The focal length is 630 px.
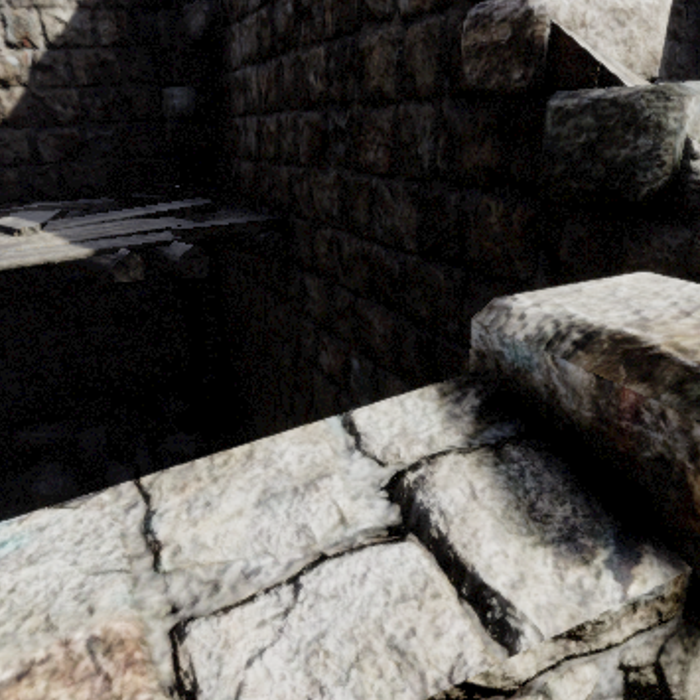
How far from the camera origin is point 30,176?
8652mm

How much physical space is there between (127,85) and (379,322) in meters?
6.26

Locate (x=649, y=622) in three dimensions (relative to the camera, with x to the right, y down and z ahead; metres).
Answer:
(0.52, 0.48, 1.10)

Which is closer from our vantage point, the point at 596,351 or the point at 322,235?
the point at 596,351

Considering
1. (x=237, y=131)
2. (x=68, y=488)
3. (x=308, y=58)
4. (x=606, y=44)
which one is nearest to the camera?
(x=606, y=44)

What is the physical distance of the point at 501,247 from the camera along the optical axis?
344 centimetres

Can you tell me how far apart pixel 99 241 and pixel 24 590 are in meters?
4.93

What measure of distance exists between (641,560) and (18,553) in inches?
44.1

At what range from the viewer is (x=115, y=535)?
1162 millimetres

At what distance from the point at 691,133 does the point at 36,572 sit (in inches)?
101

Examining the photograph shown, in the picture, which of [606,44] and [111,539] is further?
[606,44]

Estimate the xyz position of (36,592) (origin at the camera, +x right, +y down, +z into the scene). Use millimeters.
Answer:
(-535, 414, 1058)

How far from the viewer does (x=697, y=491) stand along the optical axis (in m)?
1.07

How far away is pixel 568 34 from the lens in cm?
284

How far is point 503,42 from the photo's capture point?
3124mm

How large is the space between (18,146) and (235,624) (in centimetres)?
920

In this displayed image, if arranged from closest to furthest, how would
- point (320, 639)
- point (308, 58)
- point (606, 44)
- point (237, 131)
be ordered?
point (320, 639) < point (606, 44) < point (308, 58) < point (237, 131)

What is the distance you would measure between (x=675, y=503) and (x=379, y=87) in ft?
12.6

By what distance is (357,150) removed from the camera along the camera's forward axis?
15.6 ft

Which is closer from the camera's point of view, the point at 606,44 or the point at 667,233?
the point at 667,233

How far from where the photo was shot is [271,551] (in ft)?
3.67

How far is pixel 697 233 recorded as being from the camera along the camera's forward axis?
242 centimetres

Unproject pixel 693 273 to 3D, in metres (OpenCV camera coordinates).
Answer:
(1.32, -0.29, 2.46)
